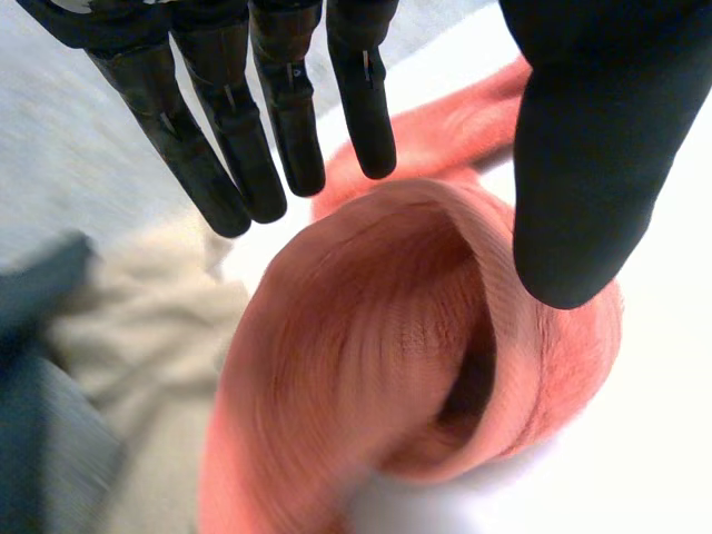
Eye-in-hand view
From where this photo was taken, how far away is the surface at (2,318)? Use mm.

The depth is 268 millimeters.

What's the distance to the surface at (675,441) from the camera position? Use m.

The surface at (675,441) sits about 0.163 meters away.

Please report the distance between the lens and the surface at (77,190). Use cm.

About 53.5 centimeters from the camera.

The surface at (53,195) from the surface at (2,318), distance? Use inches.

Somewhere around 12.5 inches.

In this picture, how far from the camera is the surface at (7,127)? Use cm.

Depth: 48.0 centimeters.

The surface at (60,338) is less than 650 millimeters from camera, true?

yep

